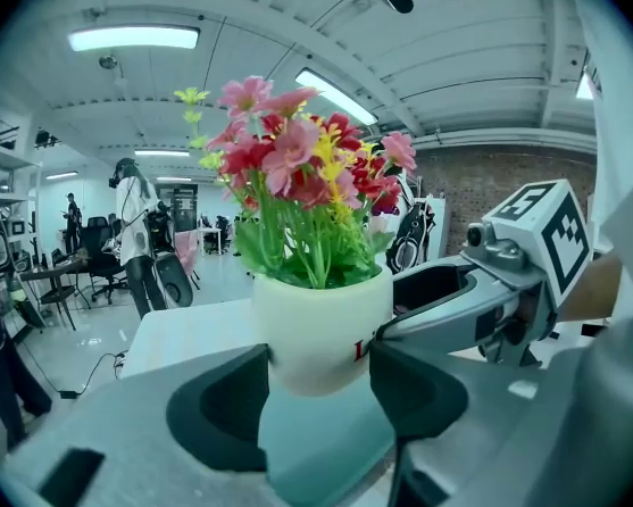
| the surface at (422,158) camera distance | 2.54 m |
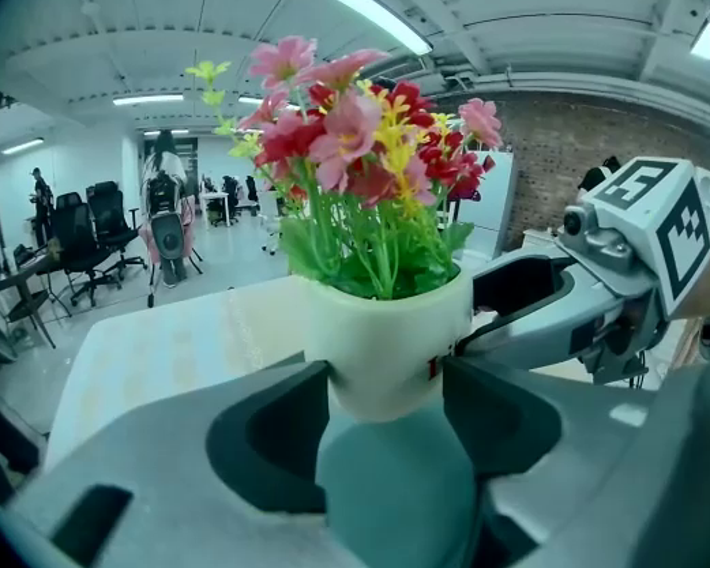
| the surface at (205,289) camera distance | 1.90 m |
